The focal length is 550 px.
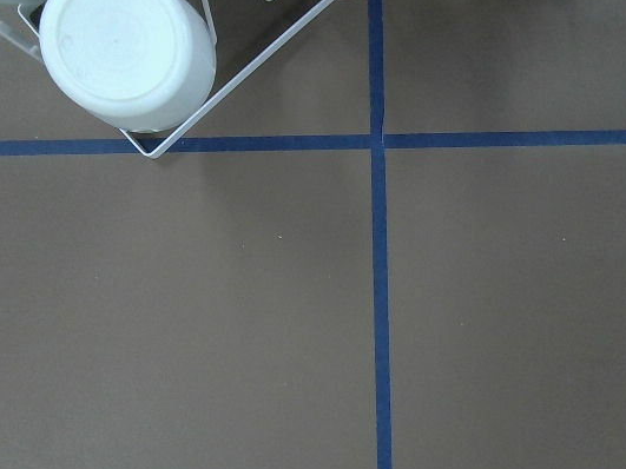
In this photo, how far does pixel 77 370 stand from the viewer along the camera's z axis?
1.192 feet

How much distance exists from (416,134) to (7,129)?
271 mm

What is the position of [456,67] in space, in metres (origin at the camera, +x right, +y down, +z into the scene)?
(0.096, -0.112, 0.368)

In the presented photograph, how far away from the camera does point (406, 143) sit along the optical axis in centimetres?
36.8

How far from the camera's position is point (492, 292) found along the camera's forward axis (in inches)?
14.67

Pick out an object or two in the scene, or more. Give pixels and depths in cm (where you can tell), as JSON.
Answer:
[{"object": "white cup", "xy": [127, 47], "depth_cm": 20.5}, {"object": "wire rack", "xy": [244, 73]}]

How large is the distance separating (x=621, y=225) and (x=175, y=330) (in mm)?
309

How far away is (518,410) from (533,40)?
25.0 centimetres

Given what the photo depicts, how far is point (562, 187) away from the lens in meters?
0.372

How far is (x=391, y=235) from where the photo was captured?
1.211ft

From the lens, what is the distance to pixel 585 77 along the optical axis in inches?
14.61

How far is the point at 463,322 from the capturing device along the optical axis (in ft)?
1.222

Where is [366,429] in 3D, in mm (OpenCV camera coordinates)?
(36, 131, 372)

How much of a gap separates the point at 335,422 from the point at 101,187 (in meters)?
0.221

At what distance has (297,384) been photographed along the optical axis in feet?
1.212
